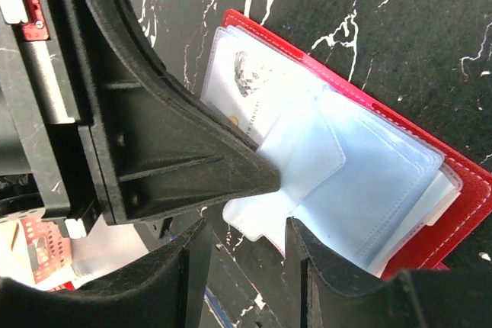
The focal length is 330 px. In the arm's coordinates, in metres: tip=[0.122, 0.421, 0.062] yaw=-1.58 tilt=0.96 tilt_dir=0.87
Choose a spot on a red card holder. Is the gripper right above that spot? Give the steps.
Red card holder: at (439, 238)
Spot straight below the gripper: (309, 200)
Offset right in the image ≈ 0.068 m
Offset up in the image ≈ 0.005 m (measured parallel to the ground, though from here the point appears below the landing spot)
Image right, in the arm's axes = (cos(yaw), sin(yaw)) = (cos(-1.58), sin(-1.58)) = (-0.009, -1.000)
Image up, in the arm's axes = (-sin(yaw), cos(yaw)) = (1.000, -0.009)
Move = offset right · image right + offset up · image up = 0.068 · (-0.009, -1.000) + 0.005 · (1.000, -0.009) = (0.004, -0.068) m
Goal = tip + move = (0.122, 0.421) + (0.004, -0.068) = (0.126, 0.353) m
Distance to move = √(0.004² + (-0.068)²) = 0.068 m
Lined up (within 0.02 m)? 0.068 ≥ 0.02, so no
